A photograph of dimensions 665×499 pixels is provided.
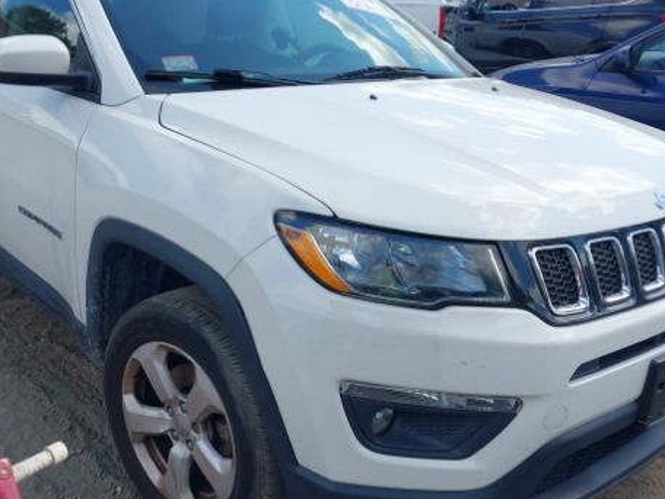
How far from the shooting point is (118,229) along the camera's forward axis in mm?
2380

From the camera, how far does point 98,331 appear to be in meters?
2.67

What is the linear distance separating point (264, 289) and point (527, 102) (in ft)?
4.85

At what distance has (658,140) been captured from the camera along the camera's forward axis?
2708 millimetres

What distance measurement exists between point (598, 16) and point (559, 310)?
27.1ft

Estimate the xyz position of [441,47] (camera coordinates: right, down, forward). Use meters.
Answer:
(0.49, -0.91, 3.63)

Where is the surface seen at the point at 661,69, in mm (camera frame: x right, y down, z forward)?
(2241, -1228, 5543)

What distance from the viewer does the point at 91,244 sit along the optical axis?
254 cm

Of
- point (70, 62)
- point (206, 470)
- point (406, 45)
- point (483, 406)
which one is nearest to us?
point (483, 406)

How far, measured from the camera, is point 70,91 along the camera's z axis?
2733mm

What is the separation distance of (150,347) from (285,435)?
0.56 m

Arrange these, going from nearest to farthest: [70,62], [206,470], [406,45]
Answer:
[206,470] < [70,62] < [406,45]

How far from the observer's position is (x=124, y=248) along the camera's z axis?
8.17ft

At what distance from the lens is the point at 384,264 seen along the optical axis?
6.09ft

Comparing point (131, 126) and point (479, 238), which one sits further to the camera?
point (131, 126)

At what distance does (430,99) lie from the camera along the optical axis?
273cm

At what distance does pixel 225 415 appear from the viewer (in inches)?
83.0

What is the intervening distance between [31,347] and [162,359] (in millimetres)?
1633

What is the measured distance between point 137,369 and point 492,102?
151 cm

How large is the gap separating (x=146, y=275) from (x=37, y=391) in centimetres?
109

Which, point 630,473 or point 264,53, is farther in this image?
point 264,53

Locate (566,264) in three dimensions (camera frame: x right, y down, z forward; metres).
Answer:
(0.55, 0.04, 1.92)

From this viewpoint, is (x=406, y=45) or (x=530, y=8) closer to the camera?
(x=406, y=45)
